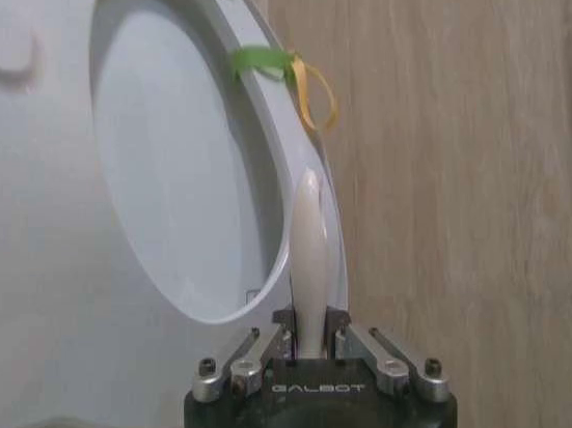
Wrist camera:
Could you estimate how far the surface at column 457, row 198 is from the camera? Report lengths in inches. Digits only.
22.9

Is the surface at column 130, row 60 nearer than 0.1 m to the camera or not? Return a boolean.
False

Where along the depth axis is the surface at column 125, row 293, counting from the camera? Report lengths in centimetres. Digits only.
19.9

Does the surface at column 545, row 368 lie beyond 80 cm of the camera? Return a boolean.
False

